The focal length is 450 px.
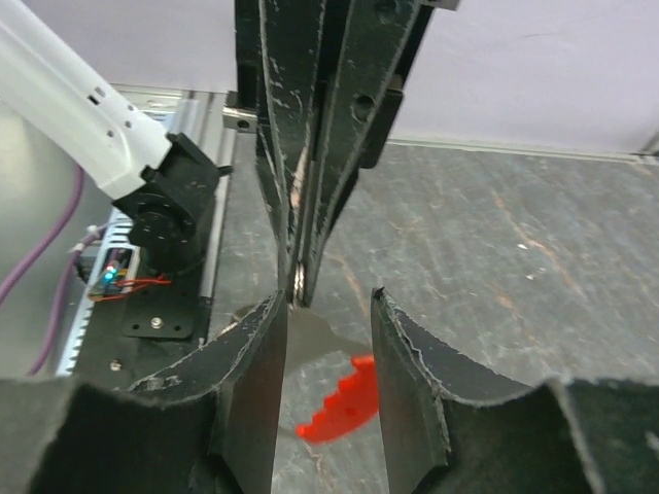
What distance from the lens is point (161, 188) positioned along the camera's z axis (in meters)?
0.37

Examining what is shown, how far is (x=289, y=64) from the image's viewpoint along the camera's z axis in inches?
5.89

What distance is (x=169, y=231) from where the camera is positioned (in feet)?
1.29

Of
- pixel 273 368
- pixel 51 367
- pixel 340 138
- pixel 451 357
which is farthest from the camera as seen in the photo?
pixel 51 367

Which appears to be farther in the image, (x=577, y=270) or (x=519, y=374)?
(x=577, y=270)

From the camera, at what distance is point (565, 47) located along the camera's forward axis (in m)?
0.63

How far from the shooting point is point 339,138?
0.16m

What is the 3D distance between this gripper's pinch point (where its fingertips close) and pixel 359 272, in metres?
0.37

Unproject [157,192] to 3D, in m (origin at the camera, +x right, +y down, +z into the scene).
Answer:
(-0.143, -0.045, 0.371)

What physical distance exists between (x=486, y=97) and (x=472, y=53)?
86 mm

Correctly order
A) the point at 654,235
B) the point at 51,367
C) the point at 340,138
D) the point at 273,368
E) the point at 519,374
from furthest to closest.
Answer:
the point at 654,235, the point at 519,374, the point at 51,367, the point at 340,138, the point at 273,368

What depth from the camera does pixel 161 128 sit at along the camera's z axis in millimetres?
387

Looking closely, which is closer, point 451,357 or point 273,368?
point 451,357

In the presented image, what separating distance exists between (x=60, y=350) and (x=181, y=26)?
0.44 metres

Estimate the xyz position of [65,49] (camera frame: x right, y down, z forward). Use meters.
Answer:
(-0.196, -0.146, 0.329)

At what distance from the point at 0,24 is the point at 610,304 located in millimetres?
645

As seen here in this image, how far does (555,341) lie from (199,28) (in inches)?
23.63

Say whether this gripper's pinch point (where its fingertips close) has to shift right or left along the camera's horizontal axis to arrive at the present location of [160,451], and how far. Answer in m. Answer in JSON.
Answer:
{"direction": "left", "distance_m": 0.018}

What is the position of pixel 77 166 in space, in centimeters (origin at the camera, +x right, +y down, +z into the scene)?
(-31.7, -10.2, 56.0)

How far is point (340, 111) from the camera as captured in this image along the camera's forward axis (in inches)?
6.20

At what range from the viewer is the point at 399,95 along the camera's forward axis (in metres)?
0.19

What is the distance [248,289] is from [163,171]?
16.4cm

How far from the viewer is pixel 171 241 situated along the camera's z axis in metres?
0.41

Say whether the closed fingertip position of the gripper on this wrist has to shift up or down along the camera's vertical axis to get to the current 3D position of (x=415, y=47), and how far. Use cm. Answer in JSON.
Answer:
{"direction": "up", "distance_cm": 9.7}

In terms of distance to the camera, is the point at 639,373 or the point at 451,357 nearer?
the point at 451,357

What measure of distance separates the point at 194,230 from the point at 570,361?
41.8 centimetres

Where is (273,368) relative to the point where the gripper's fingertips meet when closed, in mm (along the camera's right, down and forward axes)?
(-14, 13, -39)
